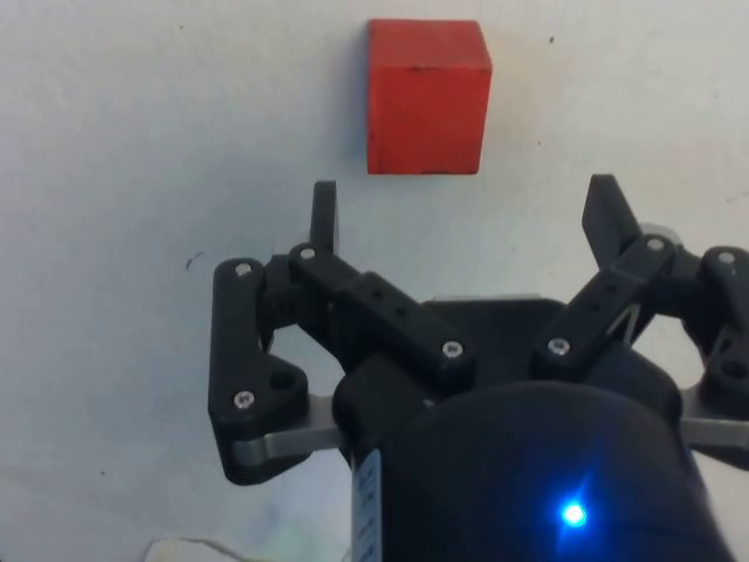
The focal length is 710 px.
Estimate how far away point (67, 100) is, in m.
0.338
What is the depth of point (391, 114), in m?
0.292
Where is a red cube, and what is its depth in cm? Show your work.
Pixel: (430, 67)
Edges: (369, 96), (487, 98)
Apparent size = √((487 − 369)² + (98 − 96)²) = 118 px
Real size ≈ 4.8 cm
Depth = focal length × real size / apparent size = 710 × 4.8 / 118 = 28.9 cm
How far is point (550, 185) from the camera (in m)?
0.374
